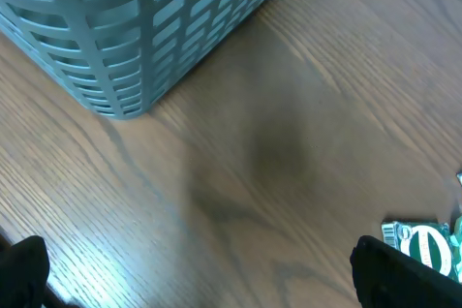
<question>How far do the arm's fingertips sit from the barcode located at column 387, row 230 in millimeters?</question>
<answer>325 mm.</answer>
<question>Is the packet located at column 420, row 239 on the left or right of the gripper as seen in the photo?</question>
<answer>Right.</answer>
<question>How far must the jaws travel forward to reach the level of the packet located at column 420, row 239 in millimeters?</question>
<answer>181 mm.</answer>
